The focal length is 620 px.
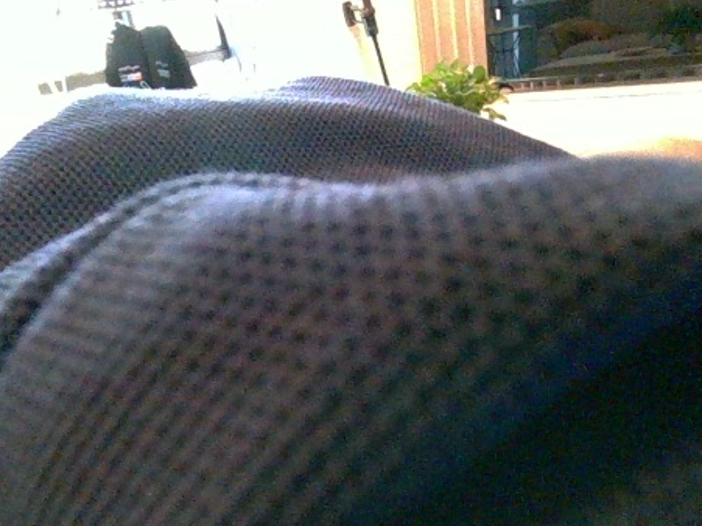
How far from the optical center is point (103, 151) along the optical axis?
7.1 cm

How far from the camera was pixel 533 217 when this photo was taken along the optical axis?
54mm

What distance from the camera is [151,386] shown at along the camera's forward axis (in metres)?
0.05

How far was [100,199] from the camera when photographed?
2.75 inches

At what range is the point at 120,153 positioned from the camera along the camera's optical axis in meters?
0.07

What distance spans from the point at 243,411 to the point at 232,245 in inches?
0.59

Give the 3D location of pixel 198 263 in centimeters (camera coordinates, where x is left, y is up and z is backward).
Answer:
(1.4, 0.0, -5.6)

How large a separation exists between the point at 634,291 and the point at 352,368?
0.02 meters

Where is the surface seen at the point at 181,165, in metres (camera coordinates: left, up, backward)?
(0.020, 0.011, -0.072)

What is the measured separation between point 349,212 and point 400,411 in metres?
0.02

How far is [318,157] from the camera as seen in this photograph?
79 mm

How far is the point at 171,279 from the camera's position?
56 mm

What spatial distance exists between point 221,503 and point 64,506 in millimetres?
16

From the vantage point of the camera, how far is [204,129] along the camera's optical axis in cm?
7.5

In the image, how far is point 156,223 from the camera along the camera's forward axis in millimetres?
61

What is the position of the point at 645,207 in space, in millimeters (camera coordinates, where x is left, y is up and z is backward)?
(-25, 5, -54)

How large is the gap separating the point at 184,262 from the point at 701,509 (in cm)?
5.2
